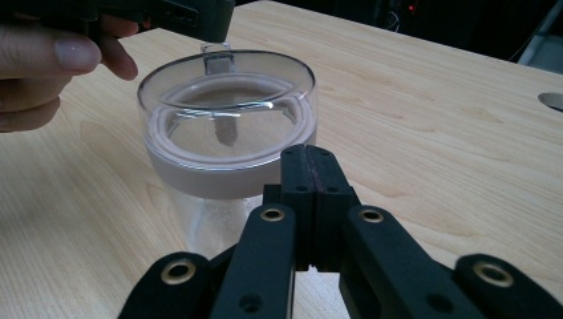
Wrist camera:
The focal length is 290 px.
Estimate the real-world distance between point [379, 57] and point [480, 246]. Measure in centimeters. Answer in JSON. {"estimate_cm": 29.4}
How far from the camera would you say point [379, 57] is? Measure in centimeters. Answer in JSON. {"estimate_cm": 40.2}
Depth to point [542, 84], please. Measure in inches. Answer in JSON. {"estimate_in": 13.7}
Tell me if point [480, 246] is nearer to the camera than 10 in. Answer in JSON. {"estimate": true}
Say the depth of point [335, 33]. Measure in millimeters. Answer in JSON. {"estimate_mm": 472}
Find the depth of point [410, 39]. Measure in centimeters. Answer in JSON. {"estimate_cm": 45.7}
